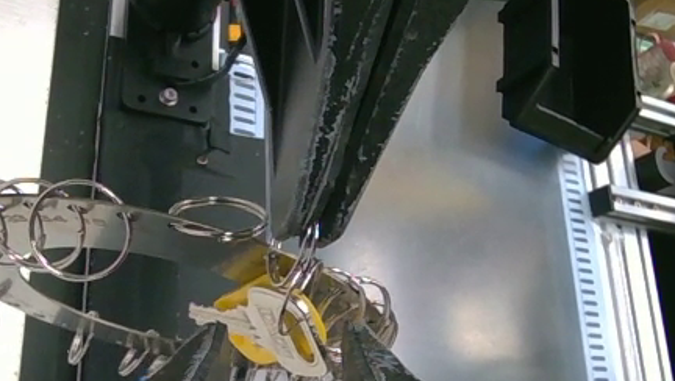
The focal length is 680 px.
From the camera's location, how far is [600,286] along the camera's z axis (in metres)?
0.691

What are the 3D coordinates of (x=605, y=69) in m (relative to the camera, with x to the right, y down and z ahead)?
(0.275, -0.123, 0.730)

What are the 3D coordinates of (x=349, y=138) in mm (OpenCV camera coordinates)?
(2, -10, 129)

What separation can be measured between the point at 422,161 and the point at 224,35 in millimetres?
208

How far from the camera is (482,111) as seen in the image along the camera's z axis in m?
0.693

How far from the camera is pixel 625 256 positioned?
0.729m

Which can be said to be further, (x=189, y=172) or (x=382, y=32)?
(x=189, y=172)

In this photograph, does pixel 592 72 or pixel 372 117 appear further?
pixel 592 72

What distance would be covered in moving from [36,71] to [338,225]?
405 mm

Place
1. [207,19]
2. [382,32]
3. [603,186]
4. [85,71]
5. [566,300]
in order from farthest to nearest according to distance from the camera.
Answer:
[603,186] > [566,300] > [207,19] > [85,71] > [382,32]

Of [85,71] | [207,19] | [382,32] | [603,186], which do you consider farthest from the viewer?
[603,186]

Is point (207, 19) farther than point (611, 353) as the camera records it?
No

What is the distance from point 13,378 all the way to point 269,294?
0.310m

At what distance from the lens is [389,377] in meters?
0.106

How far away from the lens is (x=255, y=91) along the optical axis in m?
0.562

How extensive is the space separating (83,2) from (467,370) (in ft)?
1.390

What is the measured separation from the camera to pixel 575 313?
2.168 feet

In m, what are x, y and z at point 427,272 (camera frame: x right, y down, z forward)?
(0.076, 0.071, 0.584)

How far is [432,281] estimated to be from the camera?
58.3 cm

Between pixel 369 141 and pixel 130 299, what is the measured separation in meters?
0.356

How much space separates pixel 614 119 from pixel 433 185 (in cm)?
21.3

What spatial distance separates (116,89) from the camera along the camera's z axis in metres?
0.497

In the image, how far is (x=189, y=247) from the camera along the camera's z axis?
0.523 ft
